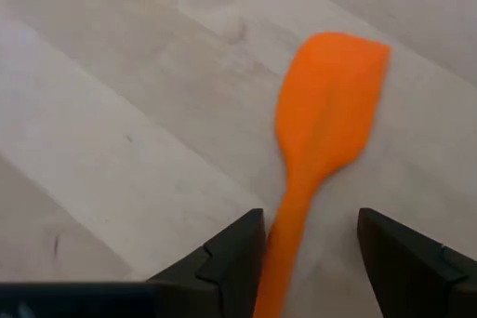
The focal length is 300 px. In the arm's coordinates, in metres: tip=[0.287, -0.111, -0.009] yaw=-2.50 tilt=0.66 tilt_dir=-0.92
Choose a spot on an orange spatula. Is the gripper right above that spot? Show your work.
Orange spatula: pixel (330, 93)
Spot straight below the gripper: (309, 219)
Error right in the picture ≈ 0.009 m
Error up in the picture ≈ 0.049 m
Picture right, in the arm's axes = (cos(yaw), sin(yaw)) = (cos(-2.50), sin(-2.50)) = (-0.801, -0.598)
Picture up, in the arm's axes = (-sin(yaw), cos(yaw)) = (0.598, -0.801)
Move = error right × picture right + error up × picture up = 0.009 × (-0.801, -0.598) + 0.049 × (0.598, -0.801) = (0.022, -0.045) m
Goal = tip + move = (0.287, -0.111) + (0.022, -0.045) = (0.309, -0.156) m
Length of the move = √(0.022² + (-0.045)²) = 0.050 m
Lined up (within 0.02 m)? 0.050 ≥ 0.02, so no
